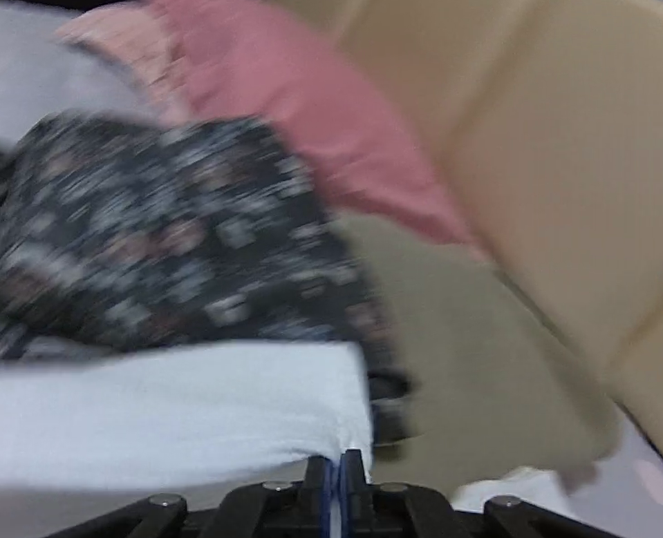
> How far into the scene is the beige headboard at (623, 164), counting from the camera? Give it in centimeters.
64.2 cm.
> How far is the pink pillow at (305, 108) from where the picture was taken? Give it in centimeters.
60.6 cm.
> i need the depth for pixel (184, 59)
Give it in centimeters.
70.0 cm.
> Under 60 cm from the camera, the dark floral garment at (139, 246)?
Yep.
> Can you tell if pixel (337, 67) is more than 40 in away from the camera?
Nope.
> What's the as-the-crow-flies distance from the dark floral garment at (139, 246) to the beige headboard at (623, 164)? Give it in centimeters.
65.8 cm.
